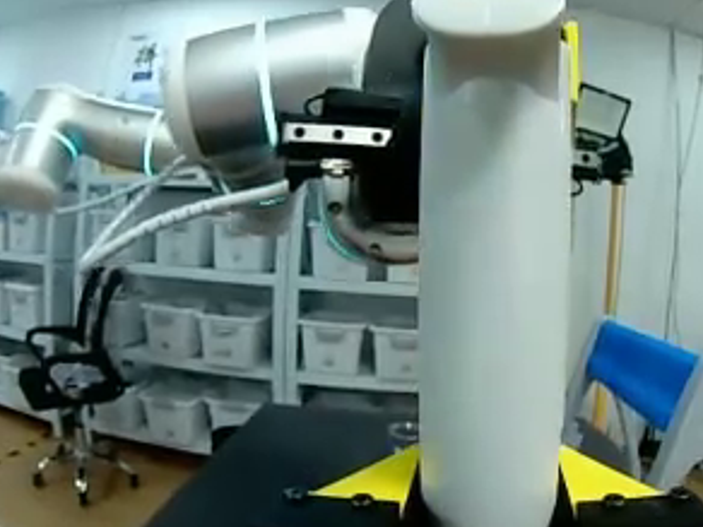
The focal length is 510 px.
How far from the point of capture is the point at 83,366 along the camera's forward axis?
1.930 metres

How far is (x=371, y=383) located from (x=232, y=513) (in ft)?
5.362

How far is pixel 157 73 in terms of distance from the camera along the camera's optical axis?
9.440 feet

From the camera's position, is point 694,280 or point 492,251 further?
point 694,280

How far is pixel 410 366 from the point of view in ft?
6.974

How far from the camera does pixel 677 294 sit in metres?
2.449

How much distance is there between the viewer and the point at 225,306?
8.068 ft

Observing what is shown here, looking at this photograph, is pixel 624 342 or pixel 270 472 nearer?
pixel 624 342

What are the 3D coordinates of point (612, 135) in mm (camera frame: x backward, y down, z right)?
(-1906, -557, 1086)

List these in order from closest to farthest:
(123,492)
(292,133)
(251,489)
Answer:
(292,133) → (251,489) → (123,492)

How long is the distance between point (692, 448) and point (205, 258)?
7.401 feet

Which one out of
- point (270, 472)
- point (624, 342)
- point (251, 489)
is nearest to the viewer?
point (624, 342)

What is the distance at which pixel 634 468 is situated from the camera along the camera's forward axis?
0.551 meters

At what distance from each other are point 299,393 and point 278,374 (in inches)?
5.98

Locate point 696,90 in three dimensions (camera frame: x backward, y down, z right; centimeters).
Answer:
(-243.1, -109.3, 202.8)

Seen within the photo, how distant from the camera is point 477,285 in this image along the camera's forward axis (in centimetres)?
7.6

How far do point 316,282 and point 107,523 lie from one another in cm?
138.2

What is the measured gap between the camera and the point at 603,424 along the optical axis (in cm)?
205.9

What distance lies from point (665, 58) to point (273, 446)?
3.013 metres

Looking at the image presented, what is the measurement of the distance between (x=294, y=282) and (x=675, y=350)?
1939 millimetres

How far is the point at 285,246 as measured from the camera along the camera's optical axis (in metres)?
2.226

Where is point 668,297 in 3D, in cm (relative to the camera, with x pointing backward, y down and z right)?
(-244.5, 19.4, 175.4)

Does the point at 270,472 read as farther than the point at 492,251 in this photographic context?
Yes
